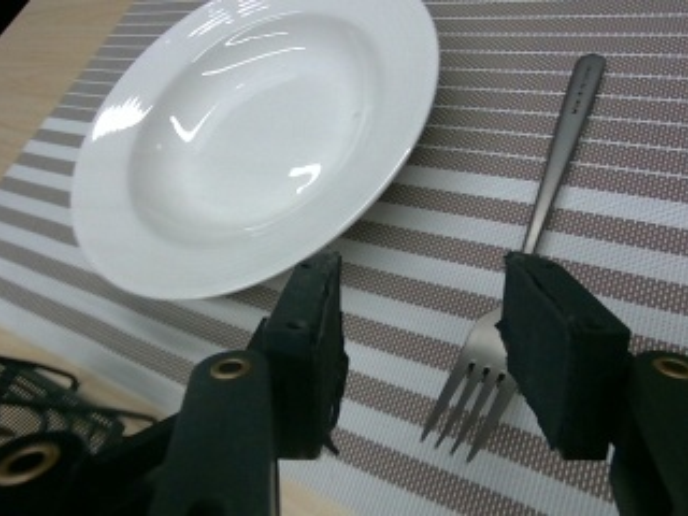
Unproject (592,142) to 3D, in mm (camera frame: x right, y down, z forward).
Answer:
(109, -50, 196)

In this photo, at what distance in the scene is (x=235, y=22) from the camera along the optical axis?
290 mm

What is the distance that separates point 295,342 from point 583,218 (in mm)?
156

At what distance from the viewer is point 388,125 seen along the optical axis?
8.09 inches

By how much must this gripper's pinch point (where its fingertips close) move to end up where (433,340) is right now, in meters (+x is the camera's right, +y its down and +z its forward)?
(0.018, 0.027, 0.076)

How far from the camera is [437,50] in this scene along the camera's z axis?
8.05 inches

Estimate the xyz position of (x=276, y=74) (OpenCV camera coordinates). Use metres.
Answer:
(-0.040, -0.111, 0.285)

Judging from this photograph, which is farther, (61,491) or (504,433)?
(504,433)

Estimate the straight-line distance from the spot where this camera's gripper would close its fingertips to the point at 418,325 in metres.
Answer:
0.085

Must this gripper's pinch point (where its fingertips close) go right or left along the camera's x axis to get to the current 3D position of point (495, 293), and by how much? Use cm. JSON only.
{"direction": "right", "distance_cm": 4.3}

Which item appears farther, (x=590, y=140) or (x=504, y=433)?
(x=590, y=140)

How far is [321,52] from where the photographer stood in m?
0.271

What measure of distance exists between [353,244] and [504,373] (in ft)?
0.298

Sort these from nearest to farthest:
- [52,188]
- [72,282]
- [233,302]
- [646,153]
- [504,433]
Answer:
[504,433]
[646,153]
[233,302]
[72,282]
[52,188]

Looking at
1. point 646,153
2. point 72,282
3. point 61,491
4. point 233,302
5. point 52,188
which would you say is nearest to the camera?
point 61,491

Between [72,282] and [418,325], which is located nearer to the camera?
[418,325]

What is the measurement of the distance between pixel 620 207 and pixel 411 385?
110 millimetres

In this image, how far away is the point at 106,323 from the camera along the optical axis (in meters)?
0.264

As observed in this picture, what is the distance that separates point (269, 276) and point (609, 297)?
130mm

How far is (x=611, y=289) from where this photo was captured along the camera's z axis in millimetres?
167

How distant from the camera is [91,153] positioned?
0.913ft

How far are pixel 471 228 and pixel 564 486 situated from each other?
10.4 cm

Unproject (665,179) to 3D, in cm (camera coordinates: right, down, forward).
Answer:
(12.8, -3.1, 17.6)

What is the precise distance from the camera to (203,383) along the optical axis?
0.068 m

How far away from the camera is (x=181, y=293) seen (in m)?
0.202

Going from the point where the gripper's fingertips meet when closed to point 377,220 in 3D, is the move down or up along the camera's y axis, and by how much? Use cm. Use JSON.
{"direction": "up", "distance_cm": 2.4}

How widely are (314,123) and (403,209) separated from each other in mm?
76
